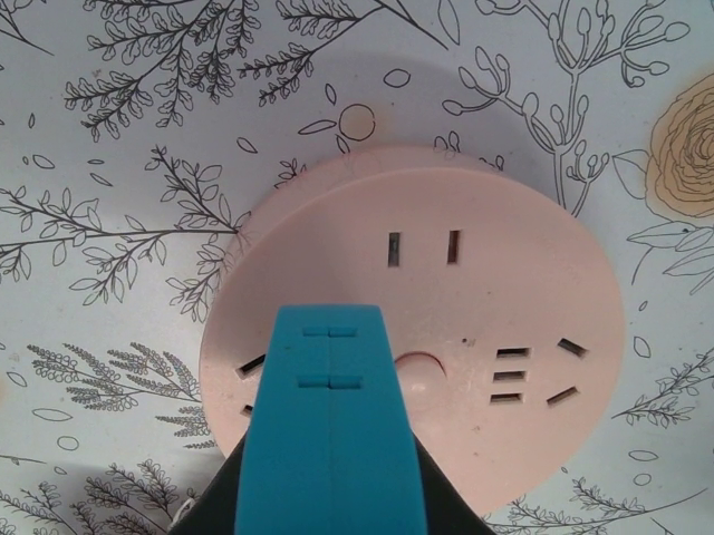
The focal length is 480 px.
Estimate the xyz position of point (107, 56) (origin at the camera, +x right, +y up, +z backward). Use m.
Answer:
(-0.057, 0.048, -0.105)

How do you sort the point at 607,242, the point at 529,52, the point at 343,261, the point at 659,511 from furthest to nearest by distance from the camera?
the point at 659,511 → the point at 607,242 → the point at 529,52 → the point at 343,261

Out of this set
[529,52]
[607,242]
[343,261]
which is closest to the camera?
[343,261]

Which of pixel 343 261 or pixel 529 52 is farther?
pixel 529 52

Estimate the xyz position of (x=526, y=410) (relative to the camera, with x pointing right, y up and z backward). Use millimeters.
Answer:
(40, -34, -118)

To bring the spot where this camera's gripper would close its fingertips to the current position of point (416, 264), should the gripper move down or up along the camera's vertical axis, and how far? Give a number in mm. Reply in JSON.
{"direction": "up", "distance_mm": 35}

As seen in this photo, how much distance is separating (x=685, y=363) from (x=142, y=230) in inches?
6.69

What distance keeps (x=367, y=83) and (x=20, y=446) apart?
0.148 metres

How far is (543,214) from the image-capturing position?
98 mm

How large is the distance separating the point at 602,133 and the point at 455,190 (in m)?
0.061

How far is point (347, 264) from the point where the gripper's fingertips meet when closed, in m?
0.035

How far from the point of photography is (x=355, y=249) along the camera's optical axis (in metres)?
0.095

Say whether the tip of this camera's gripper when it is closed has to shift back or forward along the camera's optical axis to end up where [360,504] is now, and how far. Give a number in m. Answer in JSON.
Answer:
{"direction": "back", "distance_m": 0.041}

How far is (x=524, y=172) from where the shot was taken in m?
0.130

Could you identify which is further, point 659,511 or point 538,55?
point 659,511

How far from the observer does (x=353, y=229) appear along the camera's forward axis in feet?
0.307

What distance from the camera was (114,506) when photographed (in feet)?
0.505

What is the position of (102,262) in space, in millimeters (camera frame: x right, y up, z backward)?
(-68, 1, -123)

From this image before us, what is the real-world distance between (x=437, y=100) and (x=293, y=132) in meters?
0.036

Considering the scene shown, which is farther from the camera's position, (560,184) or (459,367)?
(560,184)

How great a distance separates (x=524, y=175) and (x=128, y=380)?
0.411ft

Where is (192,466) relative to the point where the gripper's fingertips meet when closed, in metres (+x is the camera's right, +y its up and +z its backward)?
(-0.047, -0.030, -0.057)

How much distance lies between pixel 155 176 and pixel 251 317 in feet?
0.153

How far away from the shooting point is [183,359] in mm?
137

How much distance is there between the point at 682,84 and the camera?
12.7 centimetres

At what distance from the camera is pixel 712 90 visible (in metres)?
0.128

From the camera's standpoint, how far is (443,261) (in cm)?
9.8
